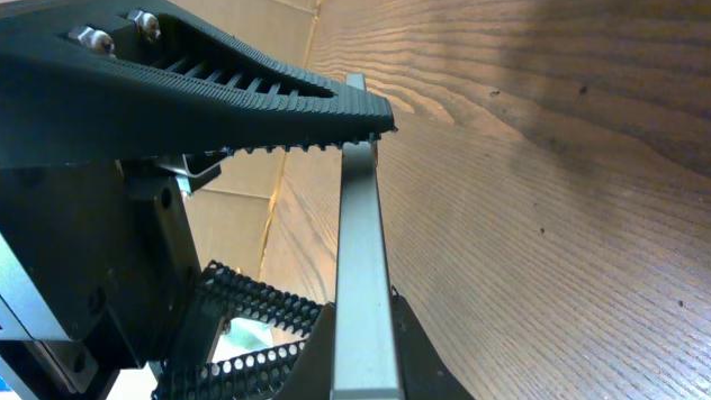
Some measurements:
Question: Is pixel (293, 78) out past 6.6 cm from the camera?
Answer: Yes.

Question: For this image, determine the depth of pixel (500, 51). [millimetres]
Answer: 234 mm.

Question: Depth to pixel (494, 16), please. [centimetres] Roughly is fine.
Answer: 24 cm.

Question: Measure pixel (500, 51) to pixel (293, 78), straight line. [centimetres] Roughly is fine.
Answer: 20 cm.

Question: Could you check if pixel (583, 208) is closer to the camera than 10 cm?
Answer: No.

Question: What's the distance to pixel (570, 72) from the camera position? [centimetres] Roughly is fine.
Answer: 19 cm.

